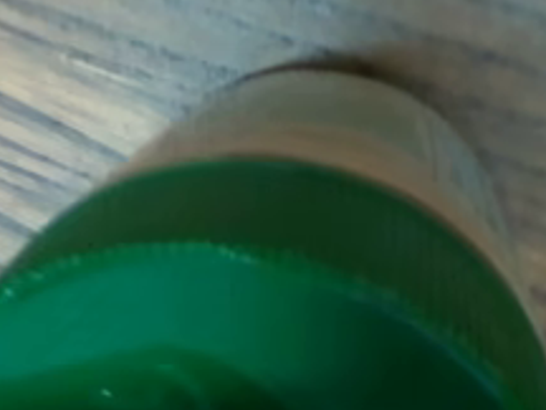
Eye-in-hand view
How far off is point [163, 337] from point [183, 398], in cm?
0.5 centimetres.
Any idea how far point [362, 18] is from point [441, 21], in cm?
1.3 centimetres.
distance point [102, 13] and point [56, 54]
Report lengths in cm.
1.1 centimetres.
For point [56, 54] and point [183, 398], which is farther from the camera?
Point [56, 54].
